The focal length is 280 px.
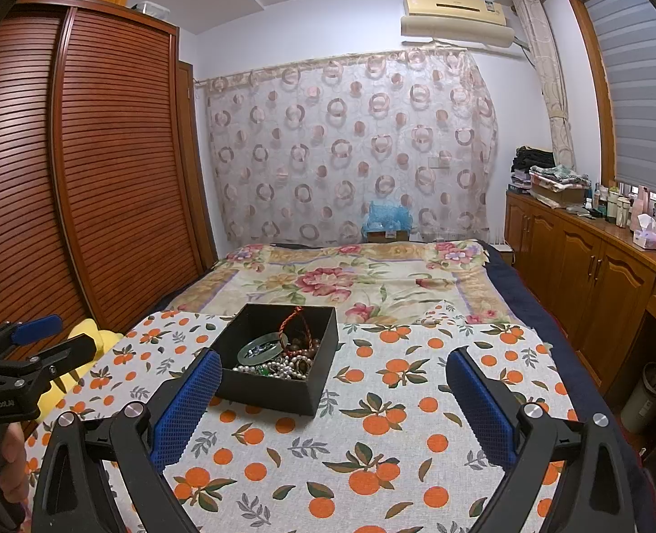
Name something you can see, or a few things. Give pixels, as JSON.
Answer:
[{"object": "slatted wardrobe", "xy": [86, 195]}]

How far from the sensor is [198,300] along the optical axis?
1015 mm

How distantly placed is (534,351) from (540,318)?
65.4 centimetres

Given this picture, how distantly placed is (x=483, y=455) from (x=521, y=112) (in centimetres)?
238.3

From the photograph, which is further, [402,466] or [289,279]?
[289,279]

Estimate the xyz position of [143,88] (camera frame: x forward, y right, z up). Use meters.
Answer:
(0.854, -0.835, 0.806)

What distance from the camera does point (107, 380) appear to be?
303 millimetres

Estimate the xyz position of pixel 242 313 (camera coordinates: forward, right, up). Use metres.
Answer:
(0.362, -0.116, -0.063)

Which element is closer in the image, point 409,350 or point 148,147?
point 409,350

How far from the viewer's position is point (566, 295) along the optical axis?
1.097 meters

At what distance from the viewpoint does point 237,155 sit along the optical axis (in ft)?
6.882

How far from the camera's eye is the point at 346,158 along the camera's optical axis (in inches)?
78.62

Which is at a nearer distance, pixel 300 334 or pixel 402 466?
pixel 402 466

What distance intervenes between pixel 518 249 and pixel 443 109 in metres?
1.181

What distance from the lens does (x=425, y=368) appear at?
0.982ft

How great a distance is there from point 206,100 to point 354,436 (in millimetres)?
2583

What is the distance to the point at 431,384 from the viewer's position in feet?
0.902

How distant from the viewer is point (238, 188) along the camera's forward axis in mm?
2208
